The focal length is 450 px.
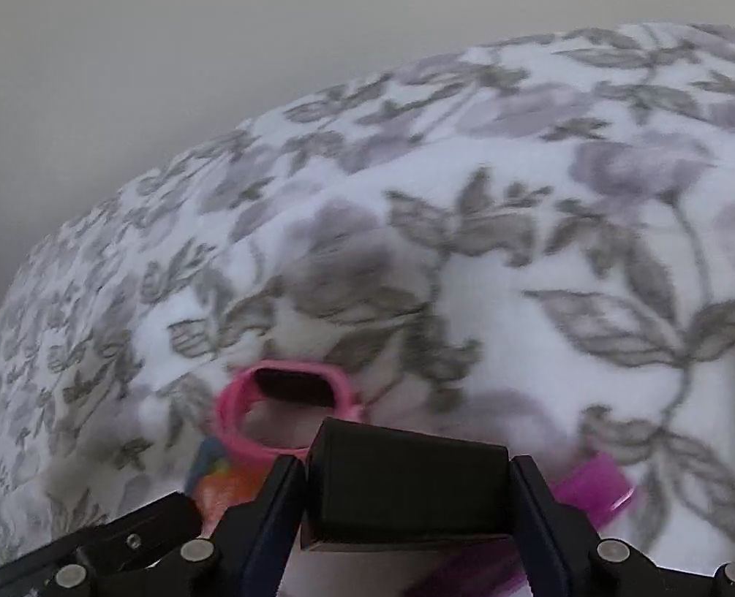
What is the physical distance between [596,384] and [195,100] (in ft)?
1.350

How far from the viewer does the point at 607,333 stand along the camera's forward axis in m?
0.140

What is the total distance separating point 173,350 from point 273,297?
0.253 ft

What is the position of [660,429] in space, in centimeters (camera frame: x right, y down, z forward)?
(9.2, 3.9, 11.6)

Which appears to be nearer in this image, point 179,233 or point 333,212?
point 333,212

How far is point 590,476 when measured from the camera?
0.111 meters

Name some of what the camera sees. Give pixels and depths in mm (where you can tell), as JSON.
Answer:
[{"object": "purple stick", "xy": [465, 591], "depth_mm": 111}, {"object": "floral blanket", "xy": [538, 240], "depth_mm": 172}, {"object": "pink watch band", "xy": [246, 423]}, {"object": "black box", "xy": [410, 492], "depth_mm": 99}]

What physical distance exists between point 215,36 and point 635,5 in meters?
0.329

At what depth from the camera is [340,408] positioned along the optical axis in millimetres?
159

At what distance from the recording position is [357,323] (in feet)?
0.629

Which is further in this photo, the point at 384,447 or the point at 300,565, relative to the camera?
the point at 300,565

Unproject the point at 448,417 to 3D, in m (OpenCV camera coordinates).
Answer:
(0.028, 0.042, 0.152)

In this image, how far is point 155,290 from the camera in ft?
0.973

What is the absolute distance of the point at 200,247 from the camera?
29.5cm

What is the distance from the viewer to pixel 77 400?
0.923ft

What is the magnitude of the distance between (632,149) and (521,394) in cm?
12.9

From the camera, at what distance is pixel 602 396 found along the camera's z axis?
13.1cm

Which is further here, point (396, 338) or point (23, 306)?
point (23, 306)
